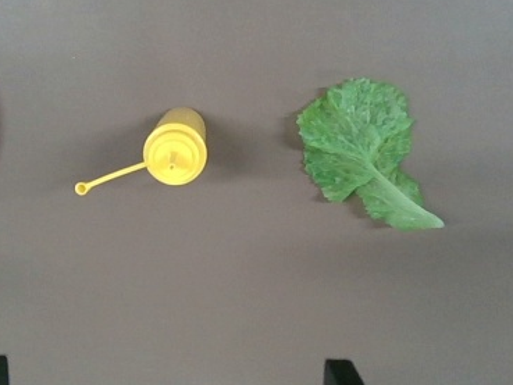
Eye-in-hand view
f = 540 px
On the horizontal axis of the image, the lettuce leaf is positioned relative to the gripper on the right.
Relative to the yellow squeeze bottle, the lettuce leaf is on the right in the image.
